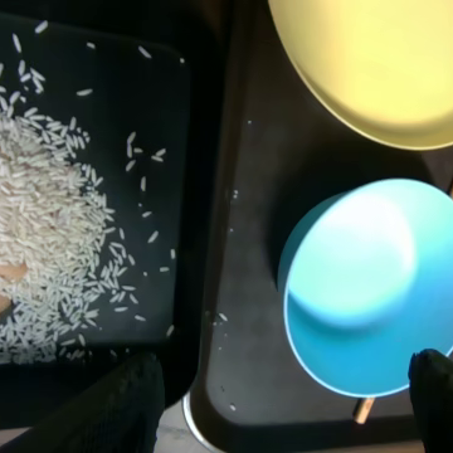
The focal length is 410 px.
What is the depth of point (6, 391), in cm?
19.4
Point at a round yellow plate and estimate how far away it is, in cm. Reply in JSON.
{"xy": [413, 67], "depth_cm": 24.6}
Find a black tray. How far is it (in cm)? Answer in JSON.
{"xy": [296, 159], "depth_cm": 23.5}
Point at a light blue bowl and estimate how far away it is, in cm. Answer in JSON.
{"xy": [379, 266], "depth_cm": 25.7}
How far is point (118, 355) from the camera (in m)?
0.221
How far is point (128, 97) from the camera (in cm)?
20.1
